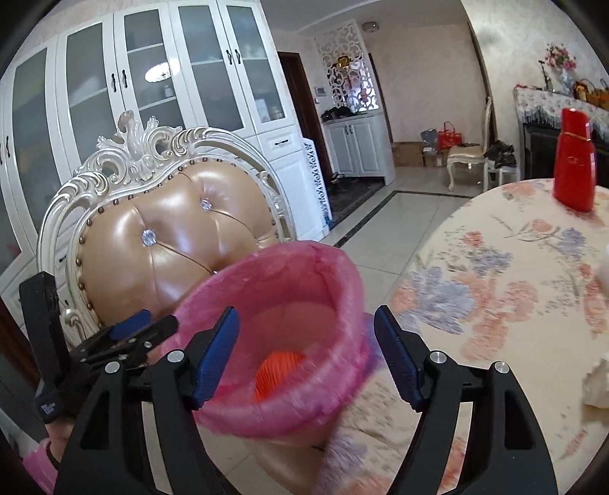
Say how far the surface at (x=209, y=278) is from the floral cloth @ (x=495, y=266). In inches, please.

16.0in

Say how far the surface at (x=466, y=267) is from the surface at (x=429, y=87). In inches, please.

156.6in

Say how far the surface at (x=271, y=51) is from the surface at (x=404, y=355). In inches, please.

80.2in

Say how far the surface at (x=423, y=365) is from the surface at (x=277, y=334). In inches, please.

13.1in

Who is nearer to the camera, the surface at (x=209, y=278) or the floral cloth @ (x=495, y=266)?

the floral cloth @ (x=495, y=266)

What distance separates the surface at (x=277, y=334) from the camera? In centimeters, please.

37.6cm

